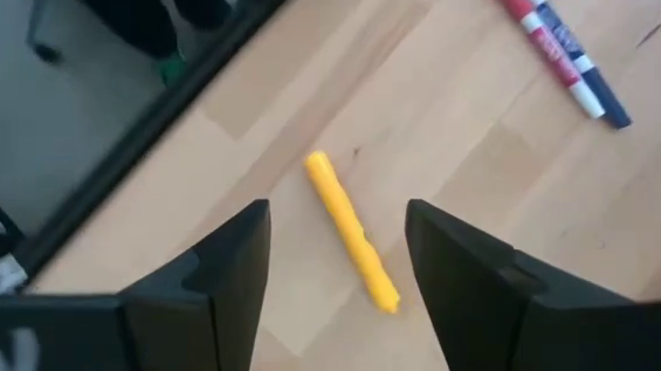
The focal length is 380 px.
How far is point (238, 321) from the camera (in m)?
0.083
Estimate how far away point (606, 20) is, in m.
0.286
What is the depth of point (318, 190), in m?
0.265
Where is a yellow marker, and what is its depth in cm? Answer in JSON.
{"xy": [364, 255], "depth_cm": 25.4}
